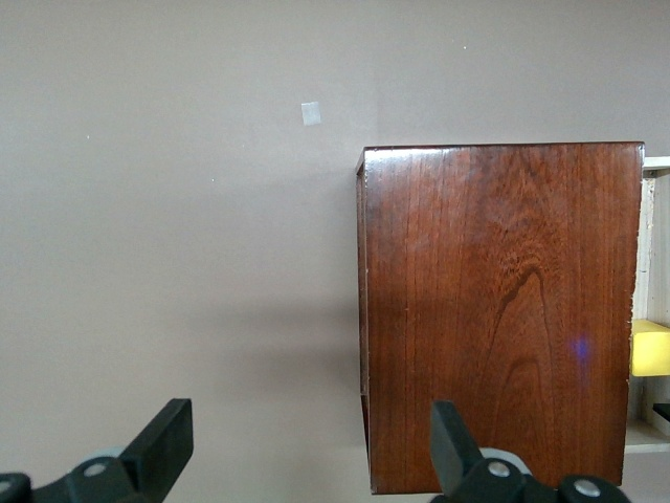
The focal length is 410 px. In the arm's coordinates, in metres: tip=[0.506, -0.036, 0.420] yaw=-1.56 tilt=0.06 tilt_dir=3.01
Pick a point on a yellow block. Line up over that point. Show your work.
Yellow block: at (650, 348)
Where the gripper would land: (333, 255)
Offset right in the picture ≈ 0.343 m
Offset up in the picture ≈ -0.085 m
Picture right, in the arm's axes = (cos(yaw), sin(yaw)) = (cos(-1.56), sin(-1.56)) = (0.011, -1.000)
Picture up, in the arm's axes = (-sin(yaw), cos(yaw)) = (1.000, 0.011)
Move = offset right × picture right + offset up × picture up = 0.343 × (0.011, -1.000) + (-0.085) × (1.000, 0.011) = (-0.081, -0.344) m
Target = tip + move = (0.506, -0.036) + (-0.081, -0.344) = (0.425, -0.380) m
Length of the move = √((-0.081)² + (-0.344)²) = 0.353 m
Lined up before the move (within 0.02 m)? 0.353 ≥ 0.02, so no
